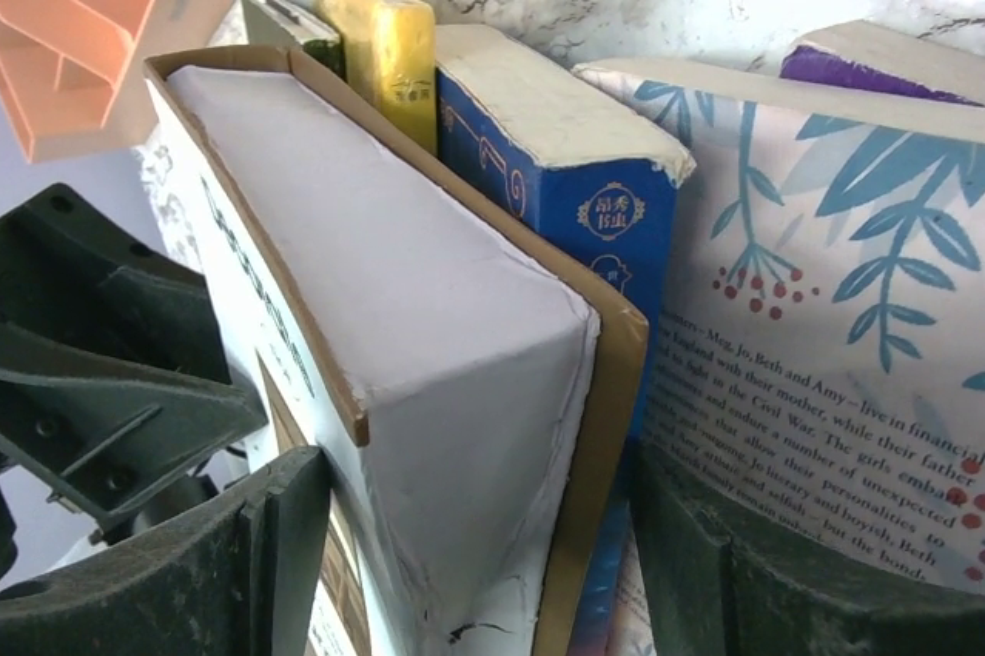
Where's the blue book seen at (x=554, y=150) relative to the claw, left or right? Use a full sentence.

To reach the blue book seen at (x=554, y=150), the hand has to go right.

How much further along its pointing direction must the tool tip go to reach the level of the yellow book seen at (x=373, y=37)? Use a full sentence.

Projected onto the approach axis, the distance from the fingertips to the yellow book seen at (x=373, y=37) comes to 3.4 in.

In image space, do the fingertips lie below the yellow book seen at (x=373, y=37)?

Yes.

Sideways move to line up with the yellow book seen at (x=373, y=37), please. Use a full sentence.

The left/right displacement of the yellow book seen at (x=373, y=37) relative to the tool tip is 1.0 in to the left.

